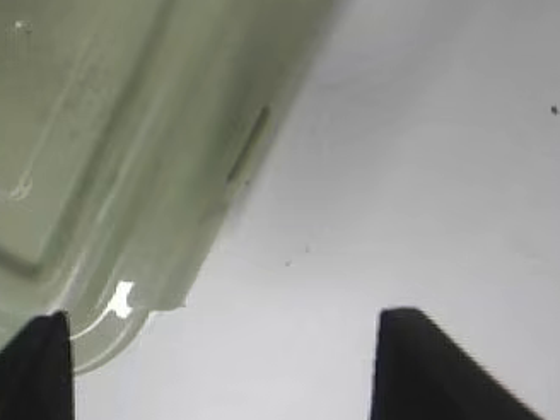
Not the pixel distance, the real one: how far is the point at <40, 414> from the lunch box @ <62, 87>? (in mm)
Approximately 95 mm.
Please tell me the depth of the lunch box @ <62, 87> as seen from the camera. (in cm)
Approximately 17.7 cm.
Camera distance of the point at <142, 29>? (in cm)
Approximately 17.4 cm.
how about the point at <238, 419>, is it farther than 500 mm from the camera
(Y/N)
N.
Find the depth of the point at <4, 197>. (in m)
Approximately 0.182 m.
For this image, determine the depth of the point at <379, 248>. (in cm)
Approximately 22.9 cm.
